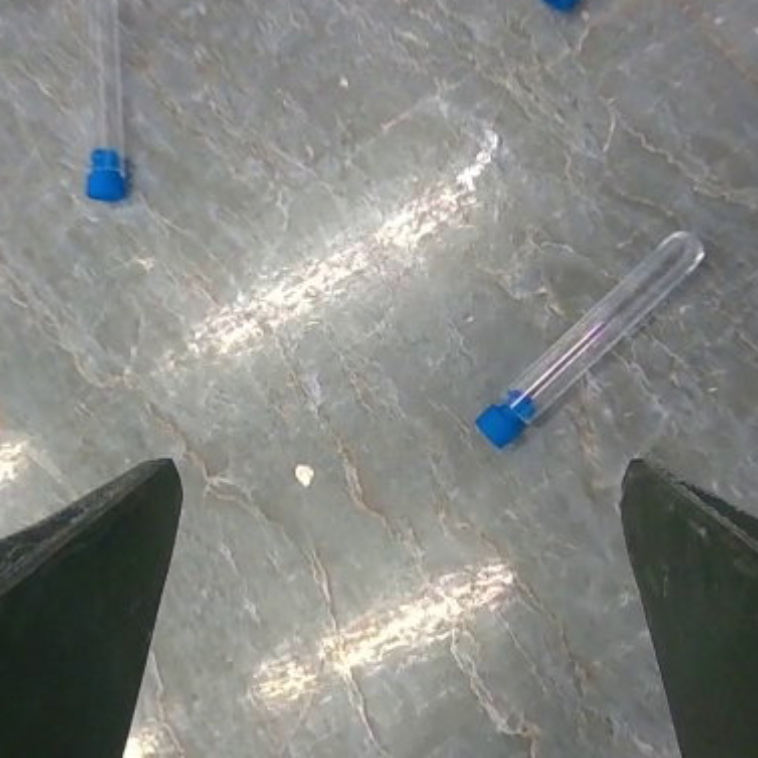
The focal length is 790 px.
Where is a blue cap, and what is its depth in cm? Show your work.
Location: (105, 175)
Opposite edges: (106, 149), (106, 202)
Apparent size = 202 - 149 = 53 px
Actual size ≈ 1.9 cm
Depth = focal length · actual size / apparent size = 790 · 1.9 / 53 = 28.3 cm
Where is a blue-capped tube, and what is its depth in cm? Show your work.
Location: (616, 316)
Opposite edges: (487, 437), (696, 240)
Apparent size = √((696 - 487)² + (437 - 240)²) = 287 px
Actual size ≈ 8.7 cm
Depth = focal length · actual size / apparent size = 790 · 8.7 / 287 = 23.9 cm
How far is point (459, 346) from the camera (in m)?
0.26
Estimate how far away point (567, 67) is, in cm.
25.3
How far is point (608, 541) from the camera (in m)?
0.25
